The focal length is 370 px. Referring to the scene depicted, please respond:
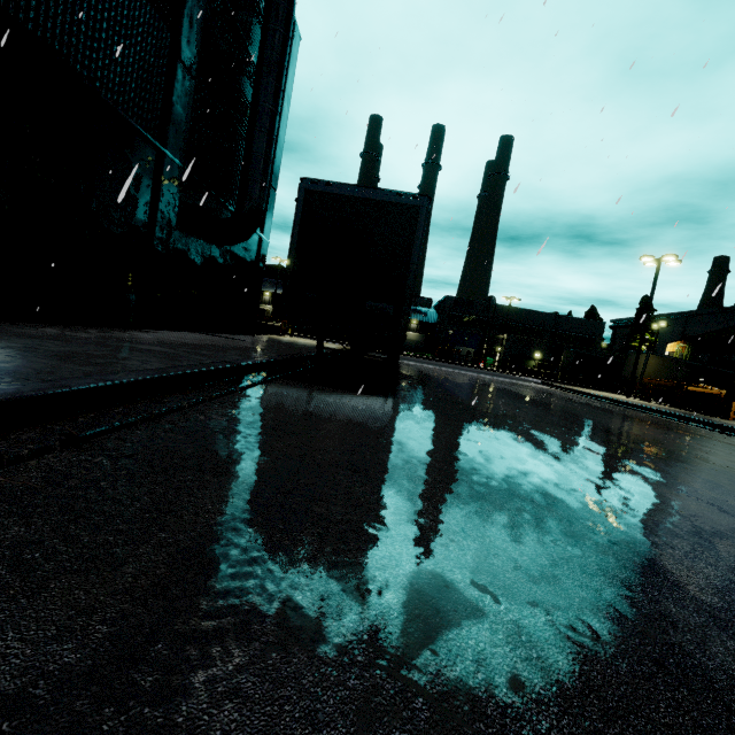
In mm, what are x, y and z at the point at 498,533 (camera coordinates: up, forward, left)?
(-1070, 2369, -848)

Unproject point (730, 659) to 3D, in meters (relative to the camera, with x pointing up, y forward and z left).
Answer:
(-1.26, 1.58, -1.56)

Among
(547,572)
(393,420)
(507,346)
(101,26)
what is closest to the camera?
(547,572)

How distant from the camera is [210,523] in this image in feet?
6.27

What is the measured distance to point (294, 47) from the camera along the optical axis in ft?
58.0

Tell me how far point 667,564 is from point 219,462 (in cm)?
309

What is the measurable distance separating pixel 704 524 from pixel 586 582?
2213 mm

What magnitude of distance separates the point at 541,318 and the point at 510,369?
13088 millimetres

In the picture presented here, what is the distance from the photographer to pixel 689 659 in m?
1.53

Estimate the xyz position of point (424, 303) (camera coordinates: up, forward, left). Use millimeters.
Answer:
(11913, 68688, -10625)

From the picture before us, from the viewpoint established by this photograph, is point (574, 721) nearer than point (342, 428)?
Yes

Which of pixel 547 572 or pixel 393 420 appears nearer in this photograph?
pixel 547 572

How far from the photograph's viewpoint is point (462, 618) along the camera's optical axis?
1540 mm

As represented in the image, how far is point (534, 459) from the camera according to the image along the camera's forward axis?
4.48 m

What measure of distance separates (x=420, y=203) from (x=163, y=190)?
7622 millimetres

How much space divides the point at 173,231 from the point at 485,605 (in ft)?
40.9

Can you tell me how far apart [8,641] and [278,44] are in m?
16.4

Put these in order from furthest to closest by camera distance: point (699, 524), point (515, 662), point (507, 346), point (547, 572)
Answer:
point (507, 346) → point (699, 524) → point (547, 572) → point (515, 662)

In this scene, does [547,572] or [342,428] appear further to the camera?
[342,428]

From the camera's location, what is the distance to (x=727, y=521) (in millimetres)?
3420

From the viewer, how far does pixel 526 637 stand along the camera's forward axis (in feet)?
4.90

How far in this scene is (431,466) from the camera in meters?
3.49

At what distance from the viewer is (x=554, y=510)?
9.64 ft
